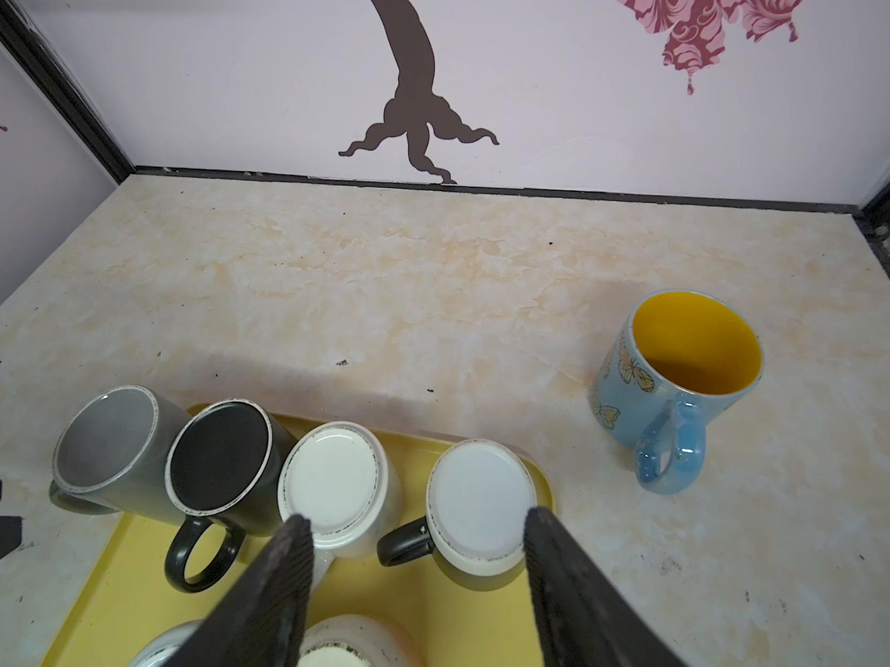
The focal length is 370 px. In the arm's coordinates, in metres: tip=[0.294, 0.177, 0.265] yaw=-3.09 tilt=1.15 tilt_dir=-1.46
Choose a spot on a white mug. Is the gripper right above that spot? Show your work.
White mug: at (341, 484)
Going straight down, the gripper lands at: (455, 600)
Error right in the picture: about -0.073 m
Error up in the picture: about 0.061 m
Picture right, in the arm's axes = (cos(yaw), sin(yaw)) = (cos(-3.09), sin(-3.09)) = (-0.999, -0.052)
Picture up, in the arm's axes = (-sin(yaw), cos(yaw)) = (0.052, -0.999)
Move = error right * picture right + error up * picture up = -0.073 * (-0.999, -0.052) + 0.061 * (0.052, -0.999) = (0.076, -0.057) m
Target = tip + move = (0.294, 0.177) + (0.076, -0.057) = (0.370, 0.120) m
Length of the move = sqrt(0.076^2 + (-0.057)^2) = 0.095 m
Lined up (within 0.02 m)? 0.095 >= 0.02, so no
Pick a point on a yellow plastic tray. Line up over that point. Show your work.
Yellow plastic tray: at (463, 626)
Going straight down, the gripper lands at: (455, 600)
Error right in the picture: about 0.005 m
Error up in the picture: about -0.014 m
Picture right, in the arm's axes = (cos(yaw), sin(yaw)) = (cos(-3.09), sin(-3.09)) = (-0.999, -0.052)
Picture up, in the arm's axes = (-sin(yaw), cos(yaw)) = (0.052, -0.999)
Move = error right * picture right + error up * picture up = 0.005 * (-0.999, -0.052) + (-0.014) * (0.052, -0.999) = (-0.006, 0.014) m
Target = tip + move = (0.294, 0.177) + (-0.006, 0.014) = (0.288, 0.191) m
Length of the move = sqrt((-0.006)^2 + 0.014^2) = 0.015 m
Lined up before moving (within 0.02 m)? 0.015 < 0.02, so yes
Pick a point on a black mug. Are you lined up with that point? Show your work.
Black mug: at (230, 450)
Going straight down, the gripper lands at: (455, 600)
Error right in the picture: about -0.155 m
Error up in the picture: about 0.083 m
Picture right, in the arm's axes = (cos(yaw), sin(yaw)) = (cos(-3.09), sin(-3.09)) = (-0.999, -0.052)
Picture up, in the arm's axes = (-sin(yaw), cos(yaw)) = (0.052, -0.999)
Move = error right * picture right + error up * picture up = -0.155 * (-0.999, -0.052) + 0.083 * (0.052, -0.999) = (0.159, -0.075) m
Target = tip + move = (0.294, 0.177) + (0.159, -0.075) = (0.453, 0.102) m
Length of the move = sqrt(0.159^2 + (-0.075)^2) = 0.176 m
Lined up (within 0.02 m)? 0.176 >= 0.02, so no
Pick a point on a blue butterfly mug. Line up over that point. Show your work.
Blue butterfly mug: at (682, 364)
Going straight down, the gripper lands at: (455, 600)
Error right in the picture: about 0.212 m
Error up in the picture: about 0.150 m
Picture right, in the arm's axes = (cos(yaw), sin(yaw)) = (cos(-3.09), sin(-3.09)) = (-0.999, -0.052)
Picture up, in the arm's axes = (-sin(yaw), cos(yaw)) = (0.052, -0.999)
Move = error right * picture right + error up * picture up = 0.212 * (-0.999, -0.052) + 0.150 * (0.052, -0.999) = (-0.204, -0.161) m
Target = tip + move = (0.294, 0.177) + (-0.204, -0.161) = (0.090, 0.016) m
Length of the move = sqrt((-0.204)^2 + (-0.161)^2) = 0.260 m
Lined up before moving (within 0.02 m)? 0.260 >= 0.02, so no
